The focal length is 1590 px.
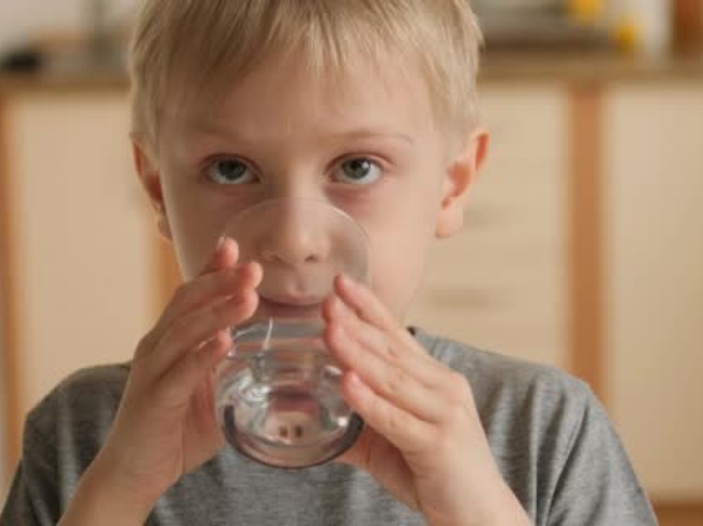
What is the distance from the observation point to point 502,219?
3.29 m

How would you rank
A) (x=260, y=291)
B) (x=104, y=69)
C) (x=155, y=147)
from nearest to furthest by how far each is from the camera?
(x=260, y=291) < (x=155, y=147) < (x=104, y=69)

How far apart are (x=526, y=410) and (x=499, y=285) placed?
2.13 metres

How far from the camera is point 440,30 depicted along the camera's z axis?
112cm

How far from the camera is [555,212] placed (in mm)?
3285

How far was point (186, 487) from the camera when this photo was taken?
3.84 ft

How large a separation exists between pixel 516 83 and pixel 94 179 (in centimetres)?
88

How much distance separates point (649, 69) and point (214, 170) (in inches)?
89.8

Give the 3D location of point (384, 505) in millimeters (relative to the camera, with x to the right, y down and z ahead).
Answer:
(24, 177, 1159)

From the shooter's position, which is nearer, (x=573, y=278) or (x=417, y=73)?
(x=417, y=73)

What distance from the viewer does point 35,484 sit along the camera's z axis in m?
1.19

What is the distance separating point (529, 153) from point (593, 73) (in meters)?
0.21

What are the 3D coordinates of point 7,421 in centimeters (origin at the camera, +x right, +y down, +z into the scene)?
(-72, 33, 331)

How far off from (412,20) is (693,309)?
2.33 m

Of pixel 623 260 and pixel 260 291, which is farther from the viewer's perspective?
pixel 623 260

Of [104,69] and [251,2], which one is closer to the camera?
[251,2]

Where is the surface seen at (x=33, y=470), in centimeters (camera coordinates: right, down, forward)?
(-24, 16, 119)

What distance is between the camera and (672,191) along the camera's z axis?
3.26 m

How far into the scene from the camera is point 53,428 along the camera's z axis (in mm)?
1209

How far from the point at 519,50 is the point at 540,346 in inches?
25.2

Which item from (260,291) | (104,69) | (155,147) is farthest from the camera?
(104,69)

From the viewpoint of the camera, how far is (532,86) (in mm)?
3215

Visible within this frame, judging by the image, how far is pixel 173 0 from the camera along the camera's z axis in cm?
111
